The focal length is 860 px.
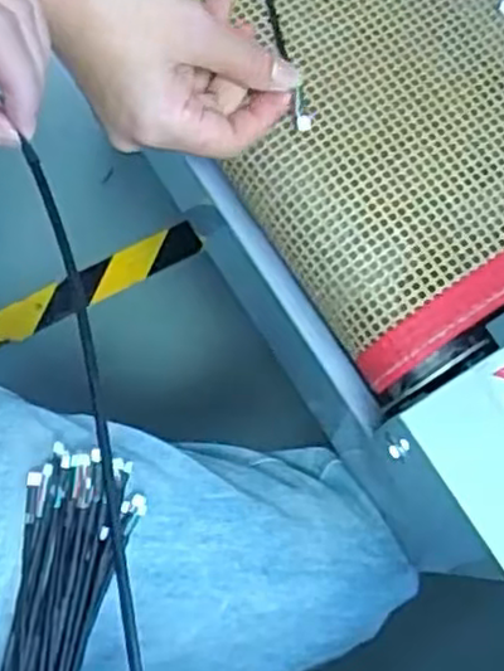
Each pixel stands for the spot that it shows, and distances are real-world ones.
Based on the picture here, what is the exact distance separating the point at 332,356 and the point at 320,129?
12.0 cm

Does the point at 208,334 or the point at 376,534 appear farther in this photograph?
the point at 208,334

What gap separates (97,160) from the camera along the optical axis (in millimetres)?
1014

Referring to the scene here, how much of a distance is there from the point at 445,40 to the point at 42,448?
311mm

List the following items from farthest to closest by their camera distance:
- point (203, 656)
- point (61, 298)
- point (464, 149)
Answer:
point (61, 298)
point (203, 656)
point (464, 149)

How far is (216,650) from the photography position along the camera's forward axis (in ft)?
1.618

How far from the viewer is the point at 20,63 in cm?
29.1

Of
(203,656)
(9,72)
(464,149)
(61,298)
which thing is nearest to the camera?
(9,72)

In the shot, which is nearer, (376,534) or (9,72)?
(9,72)

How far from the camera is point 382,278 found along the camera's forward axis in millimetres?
413

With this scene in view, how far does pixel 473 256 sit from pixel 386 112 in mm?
88

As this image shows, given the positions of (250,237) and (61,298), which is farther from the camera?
(61,298)

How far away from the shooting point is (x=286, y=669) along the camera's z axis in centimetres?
51.1

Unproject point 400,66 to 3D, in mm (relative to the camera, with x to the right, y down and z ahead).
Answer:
(77, -141, 444)

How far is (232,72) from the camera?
0.406 m

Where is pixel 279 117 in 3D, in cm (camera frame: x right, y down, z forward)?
(1.4, -10.9, 42.6)

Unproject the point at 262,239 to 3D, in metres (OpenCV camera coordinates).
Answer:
(0.006, -0.052, 0.466)

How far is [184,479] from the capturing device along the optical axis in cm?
49.8

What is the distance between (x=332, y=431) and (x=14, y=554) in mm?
231

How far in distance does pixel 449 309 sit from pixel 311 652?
9.14 inches

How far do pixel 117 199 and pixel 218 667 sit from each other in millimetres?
664

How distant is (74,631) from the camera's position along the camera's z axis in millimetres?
437

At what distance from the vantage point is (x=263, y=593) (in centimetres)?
48.4
